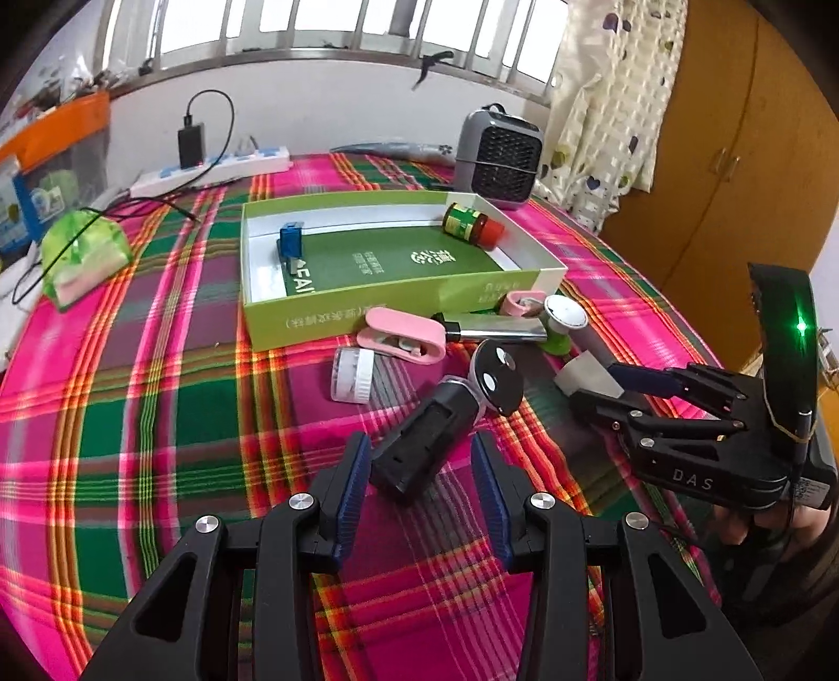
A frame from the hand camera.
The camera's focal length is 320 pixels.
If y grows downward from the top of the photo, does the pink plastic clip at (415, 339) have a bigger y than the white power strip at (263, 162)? Yes
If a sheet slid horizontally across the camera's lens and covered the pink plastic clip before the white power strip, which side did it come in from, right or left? Right
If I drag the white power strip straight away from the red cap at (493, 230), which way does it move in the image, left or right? Left
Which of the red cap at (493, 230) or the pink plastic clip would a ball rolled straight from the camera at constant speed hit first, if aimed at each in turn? The pink plastic clip
